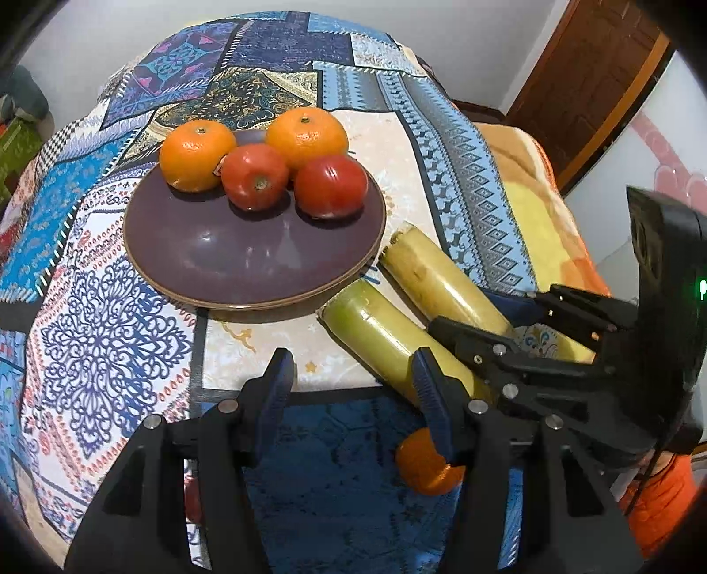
Point column 313, row 241 further away than point column 191, row 260?
Answer:
Yes.
Camera-wise, point column 533, row 410 or point column 505, row 101, which is closer? Answer in a sentence.
Answer:
The closer one is point column 533, row 410.
I want to know how far point column 471, row 469 is from the camera. Tell me briefly.
Answer:
Around 0.051 m.
How far away does point column 531, row 98 sit from the point where this was shot? Tell me briefly.
Answer:
Looks like 1.309 m.
How far does point column 253, row 296 lie from the point of view of this shot? Tell me briefly.
Answer:
Estimated at 0.135 m.
Report the point-to-point distance between point column 505, row 101 and point column 471, row 469. Answer in a sentence.
Answer:
I get 2.436 m.
